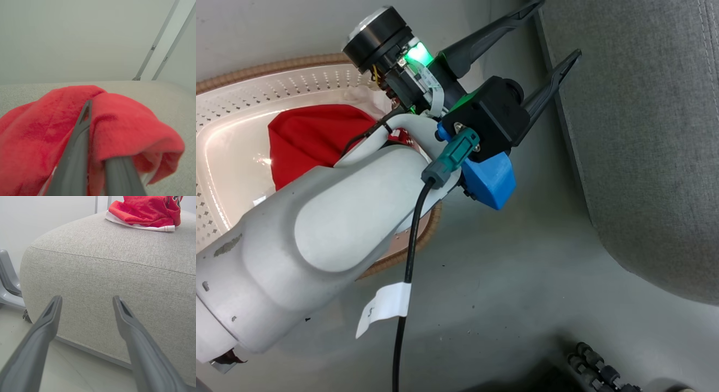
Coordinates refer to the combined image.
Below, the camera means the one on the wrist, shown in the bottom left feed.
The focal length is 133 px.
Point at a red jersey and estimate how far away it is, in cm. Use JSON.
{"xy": [145, 212], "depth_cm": 26.1}
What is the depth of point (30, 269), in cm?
28.2
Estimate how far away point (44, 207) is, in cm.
68.1
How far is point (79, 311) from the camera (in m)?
0.263
